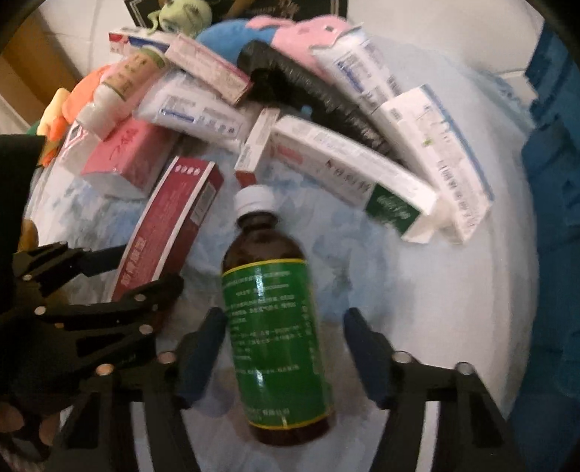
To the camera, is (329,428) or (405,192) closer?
(329,428)

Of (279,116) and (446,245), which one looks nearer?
(446,245)

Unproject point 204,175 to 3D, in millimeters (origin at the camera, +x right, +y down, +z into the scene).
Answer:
(-64, -46, 162)

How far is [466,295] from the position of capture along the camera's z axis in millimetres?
137

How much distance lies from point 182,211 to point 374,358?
15.0 centimetres

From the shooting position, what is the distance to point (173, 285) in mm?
142

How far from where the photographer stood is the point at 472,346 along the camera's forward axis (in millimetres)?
122

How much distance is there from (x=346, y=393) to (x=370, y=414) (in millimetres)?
27

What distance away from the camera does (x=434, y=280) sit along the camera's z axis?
144 millimetres

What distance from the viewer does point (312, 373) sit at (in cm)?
9.5

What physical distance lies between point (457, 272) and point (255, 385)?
0.163 m

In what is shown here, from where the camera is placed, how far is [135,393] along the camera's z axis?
0.052 m

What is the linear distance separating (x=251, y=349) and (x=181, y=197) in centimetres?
12.0

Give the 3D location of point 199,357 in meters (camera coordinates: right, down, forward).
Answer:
(-0.036, 0.047, 0.077)

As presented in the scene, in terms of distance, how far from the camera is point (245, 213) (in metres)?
0.132

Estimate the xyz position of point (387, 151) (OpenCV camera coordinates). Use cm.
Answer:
(7.2, -6.3, 15.1)

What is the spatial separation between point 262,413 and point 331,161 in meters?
0.156

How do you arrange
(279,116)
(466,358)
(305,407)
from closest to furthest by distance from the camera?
(305,407), (466,358), (279,116)

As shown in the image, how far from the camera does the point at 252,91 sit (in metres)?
0.177

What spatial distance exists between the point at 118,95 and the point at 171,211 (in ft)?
0.428

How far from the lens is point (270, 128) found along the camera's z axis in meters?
0.167

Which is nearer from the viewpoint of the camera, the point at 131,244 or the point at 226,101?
the point at 131,244

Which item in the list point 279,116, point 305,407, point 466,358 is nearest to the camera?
point 305,407
